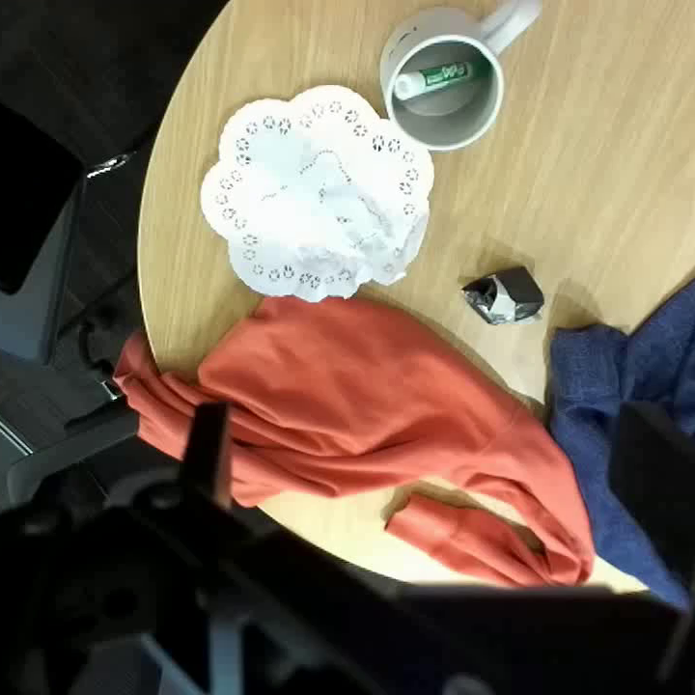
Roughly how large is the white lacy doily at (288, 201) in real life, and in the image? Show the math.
Physical size ≈ 22.6 cm
Edge pixels: (208, 221), (431, 168)
Size in the image = √((431 − 208)² + (221 − 168)²) = 229 px
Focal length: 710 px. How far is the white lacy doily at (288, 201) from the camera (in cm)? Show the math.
Distance = focal length × physical size ÷ size in the image = 710 × 22.6 ÷ 229 = 70.1 cm
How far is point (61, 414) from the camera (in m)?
1.924
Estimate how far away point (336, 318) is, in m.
0.741
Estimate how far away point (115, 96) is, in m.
1.453
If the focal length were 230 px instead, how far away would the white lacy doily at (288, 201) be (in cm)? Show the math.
Distance = focal length × physical size ÷ size in the image = 230 × 22.6 ÷ 229 = 22.7 cm
